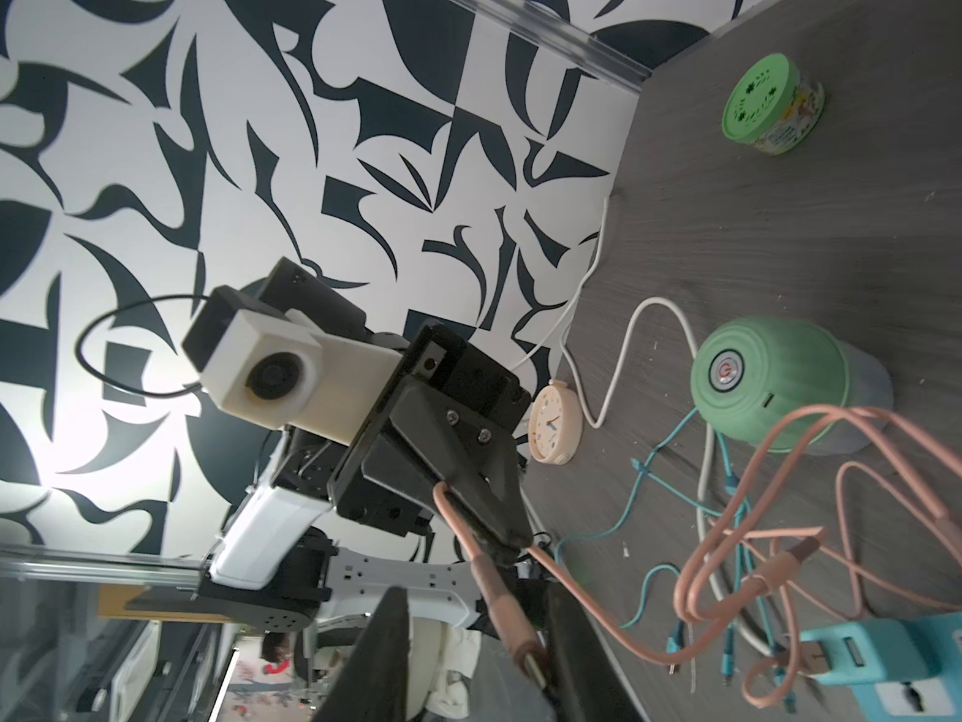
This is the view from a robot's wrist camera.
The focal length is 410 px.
Question: Which way, and how far, should the hand shift sideways to be centered on the teal power strip near column 954, row 703?
[A] 236 mm right
[B] 236 mm left
Answer: A

Question: Horizontal alignment with the mint green grinder near column 771, row 366 requires moving which way, left or right?
[A] left
[B] right
Answer: B

Question: What's the depth of the teal power strip near column 954, row 703 in this frame?
[A] 383 mm
[B] 212 mm
Answer: B

Question: How far forward, along the gripper's axis, is the mint green grinder near column 771, row 366 from the tips of the jaws?
[A] 171 mm
[B] 262 mm
Answer: A

